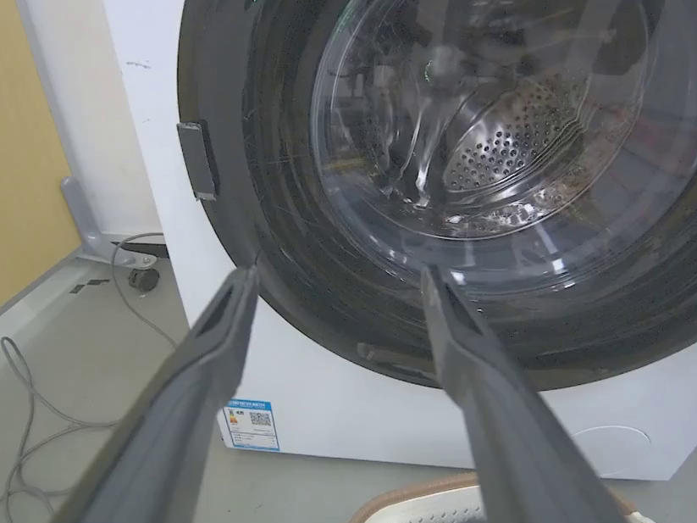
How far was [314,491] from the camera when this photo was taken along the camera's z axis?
0.562m

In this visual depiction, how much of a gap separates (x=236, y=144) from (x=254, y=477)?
0.481 metres

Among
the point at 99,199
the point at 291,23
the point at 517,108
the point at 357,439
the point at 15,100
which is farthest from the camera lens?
the point at 99,199

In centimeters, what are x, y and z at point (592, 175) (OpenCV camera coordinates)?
(22.0, -7.8, 36.8)

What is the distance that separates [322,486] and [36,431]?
1.596ft

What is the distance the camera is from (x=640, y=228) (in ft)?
1.157

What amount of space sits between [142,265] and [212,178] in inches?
30.64

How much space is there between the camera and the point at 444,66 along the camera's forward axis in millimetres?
332

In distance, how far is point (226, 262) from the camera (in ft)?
1.325

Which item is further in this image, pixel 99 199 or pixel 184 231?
pixel 99 199

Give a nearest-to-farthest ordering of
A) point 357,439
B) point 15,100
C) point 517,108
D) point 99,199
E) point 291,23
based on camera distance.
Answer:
point 291,23 < point 517,108 < point 357,439 < point 15,100 < point 99,199

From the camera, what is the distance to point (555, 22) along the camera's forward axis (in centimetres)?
30.4

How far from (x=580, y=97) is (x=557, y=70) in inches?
1.20

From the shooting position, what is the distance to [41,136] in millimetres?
853

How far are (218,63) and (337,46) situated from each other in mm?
91

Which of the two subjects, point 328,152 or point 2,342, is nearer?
point 328,152

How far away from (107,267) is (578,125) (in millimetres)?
1095

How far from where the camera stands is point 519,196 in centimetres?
39.0

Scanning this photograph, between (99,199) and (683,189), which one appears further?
(99,199)

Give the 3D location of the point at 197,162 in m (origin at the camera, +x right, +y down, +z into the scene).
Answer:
(-0.115, -0.075, 0.311)

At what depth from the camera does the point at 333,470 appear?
0.582 meters

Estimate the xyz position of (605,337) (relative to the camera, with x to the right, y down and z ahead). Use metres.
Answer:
(0.229, 0.069, 0.367)

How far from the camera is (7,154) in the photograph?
0.783m
